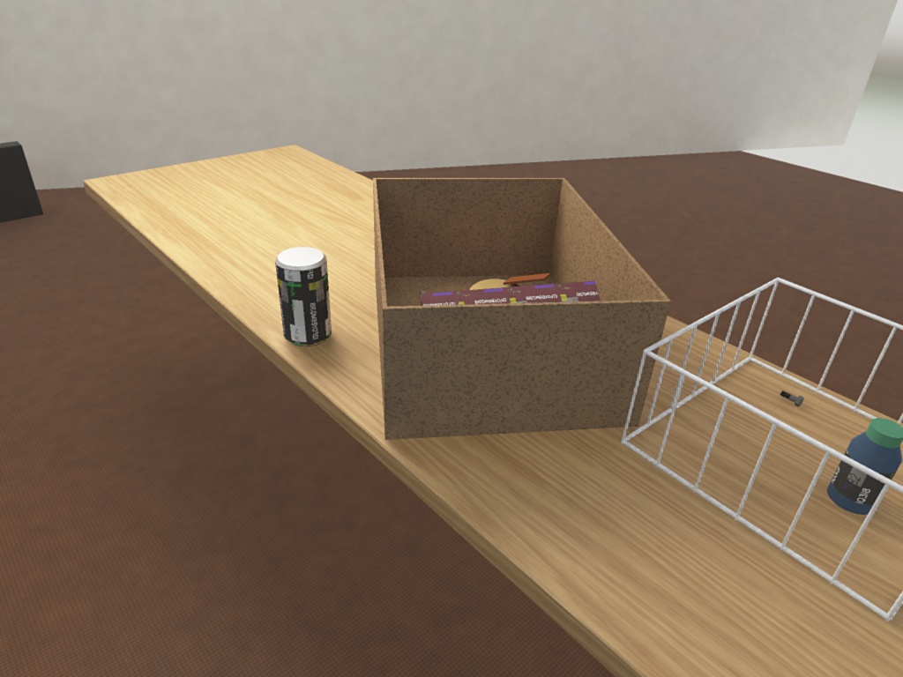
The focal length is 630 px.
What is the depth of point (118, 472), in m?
1.748
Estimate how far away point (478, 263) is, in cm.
104.9
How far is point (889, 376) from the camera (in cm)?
232.1
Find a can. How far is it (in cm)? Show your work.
Position in the image: (303, 295)
Endpoints: (299, 247), (307, 345)
Span in the image = sqrt((307 - 299)**2 + (345 - 247)**2) = 98 px
Physical span ~ 13.2 cm
Depth = focal length * physical span / span in the image = 630 * 13.2 / 98 = 84.9 cm
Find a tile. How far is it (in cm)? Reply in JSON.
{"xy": [526, 278], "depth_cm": 93.7}
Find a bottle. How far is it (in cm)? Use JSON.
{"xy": [872, 455], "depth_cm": 61.4}
